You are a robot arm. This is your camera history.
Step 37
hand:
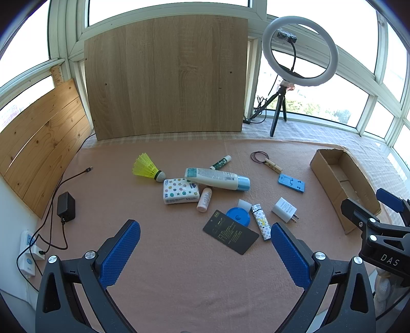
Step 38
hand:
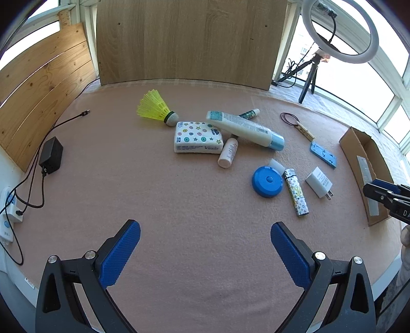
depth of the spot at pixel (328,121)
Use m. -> 0.37 m.
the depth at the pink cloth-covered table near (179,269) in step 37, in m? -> 0.24 m.
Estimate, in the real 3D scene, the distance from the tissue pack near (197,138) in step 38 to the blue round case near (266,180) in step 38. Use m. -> 0.12 m.
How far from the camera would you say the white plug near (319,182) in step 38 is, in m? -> 0.22 m.
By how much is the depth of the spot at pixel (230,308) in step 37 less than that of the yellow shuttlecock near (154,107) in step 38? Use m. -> 0.07 m.
